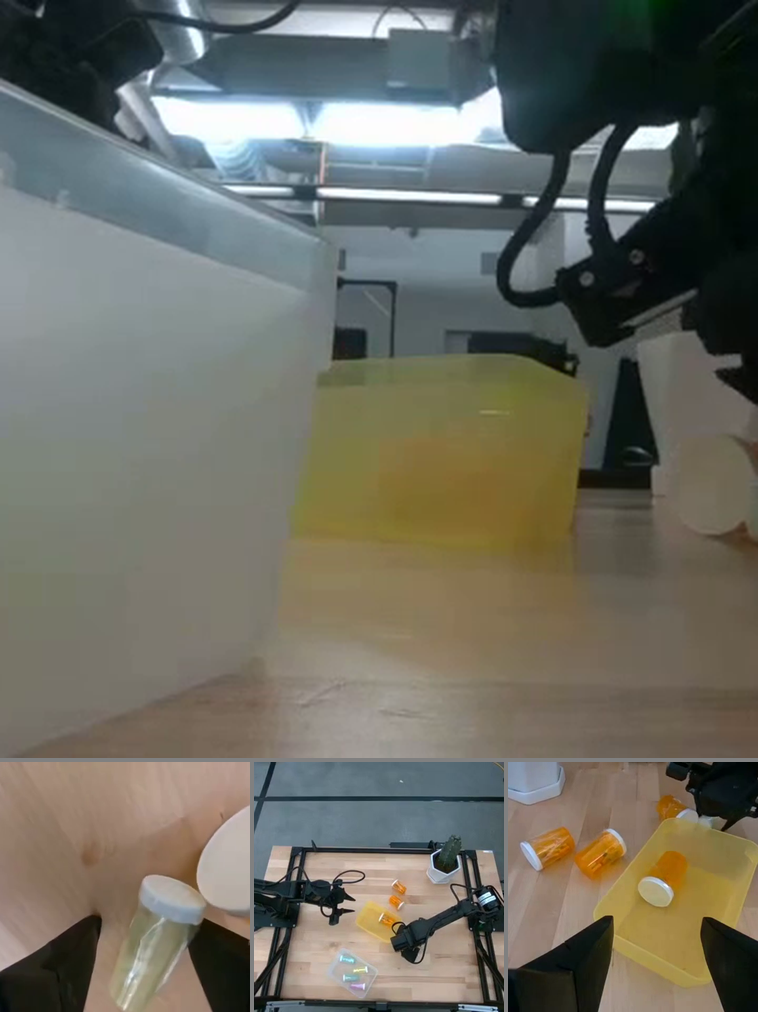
Input: Quick sanity check: is the bin near (697,908) closer than 10 cm to the end effector tips? Write 1 for yes and 0 for no.
Output: 0
